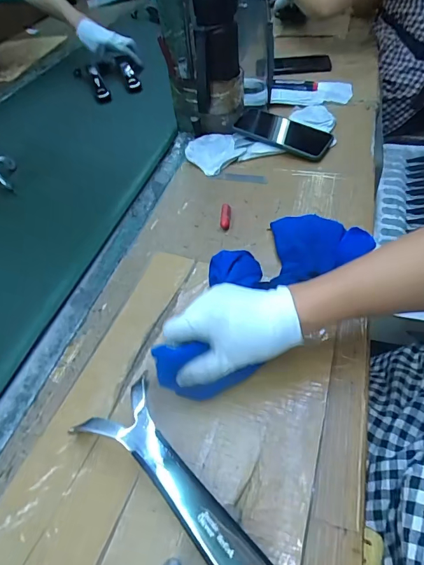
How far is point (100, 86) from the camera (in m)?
0.912
